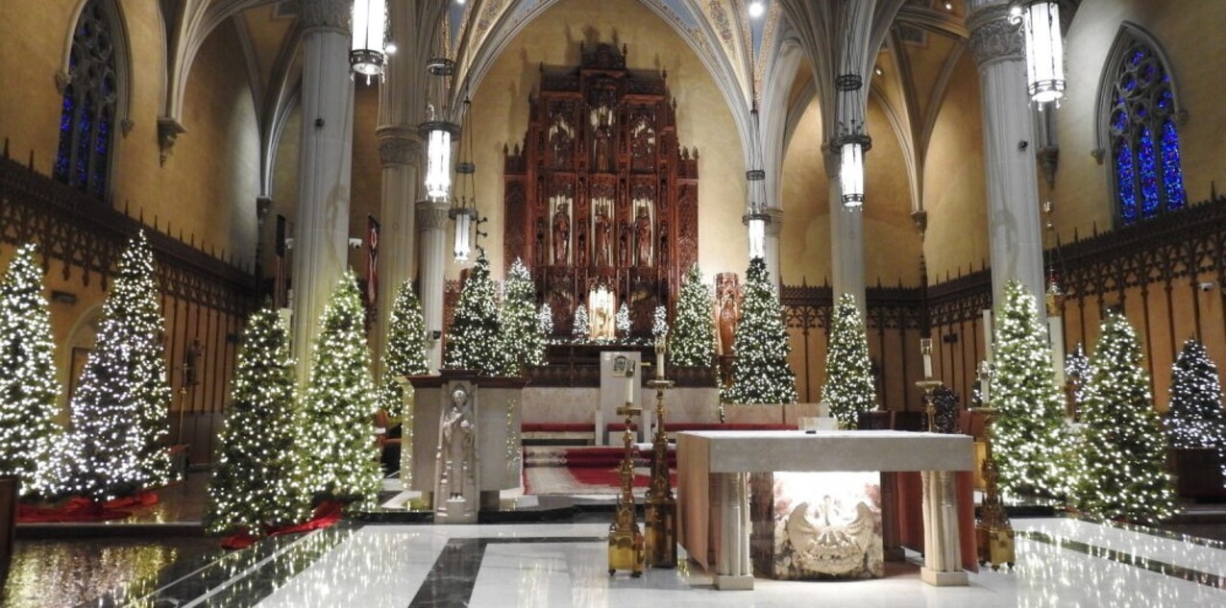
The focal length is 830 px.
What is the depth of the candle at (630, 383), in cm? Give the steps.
Edges: (630, 361), (630, 405)
Real size ~ 30.7 cm
Size in pixels = 405 - 361 = 44 px
Depth = focal length * real size / size in pixels = 830 * 30.7 / 44 = 579.1 cm
